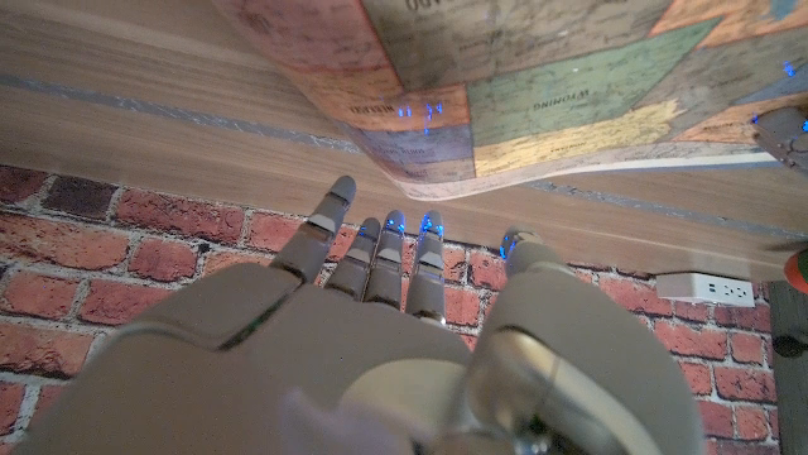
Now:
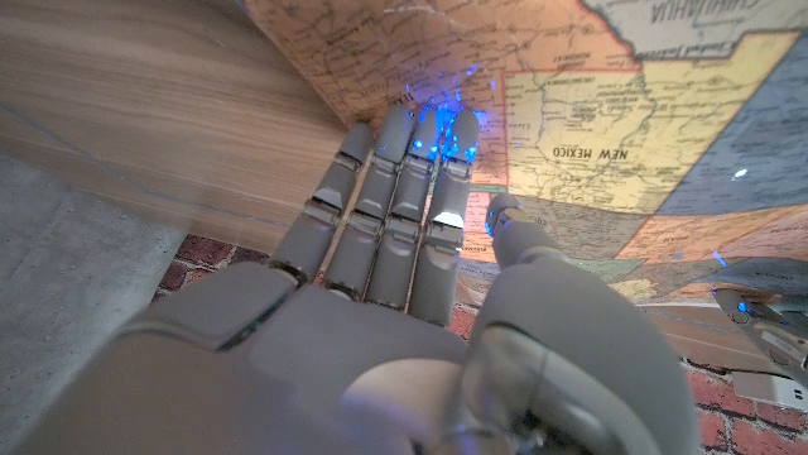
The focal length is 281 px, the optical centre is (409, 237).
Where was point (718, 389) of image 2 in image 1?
[643, 295]
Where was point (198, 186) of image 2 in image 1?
out of view
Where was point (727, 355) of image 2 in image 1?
[659, 257]
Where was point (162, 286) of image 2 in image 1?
out of view
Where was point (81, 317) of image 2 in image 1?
out of view
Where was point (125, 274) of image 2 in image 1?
out of view
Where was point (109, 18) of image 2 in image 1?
out of view
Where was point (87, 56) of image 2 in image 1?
out of view
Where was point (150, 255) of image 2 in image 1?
out of view
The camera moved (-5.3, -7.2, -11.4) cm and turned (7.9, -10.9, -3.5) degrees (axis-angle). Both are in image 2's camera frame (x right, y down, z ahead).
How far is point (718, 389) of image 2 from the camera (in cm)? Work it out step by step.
Same point in image 1: (643, 295)
Lens distortion: small, but non-square pixels can throw off triangulation
Depth by eye ≈ 58.5 cm
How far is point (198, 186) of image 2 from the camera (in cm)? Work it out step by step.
Same point in image 1: out of view, so can't triangulate
Depth by eye ≈ 33.3 cm
